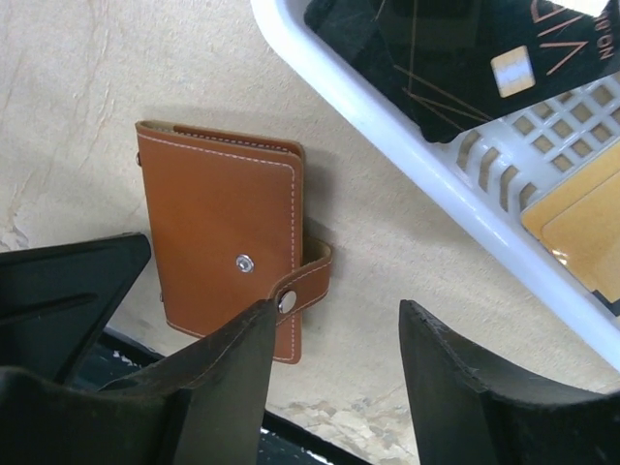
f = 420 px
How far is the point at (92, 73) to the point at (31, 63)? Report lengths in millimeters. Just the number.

31

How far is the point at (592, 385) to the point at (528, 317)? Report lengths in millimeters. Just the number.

47

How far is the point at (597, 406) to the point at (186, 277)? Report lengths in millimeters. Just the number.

186

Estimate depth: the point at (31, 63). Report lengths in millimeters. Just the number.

195

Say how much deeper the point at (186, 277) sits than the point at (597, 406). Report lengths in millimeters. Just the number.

165

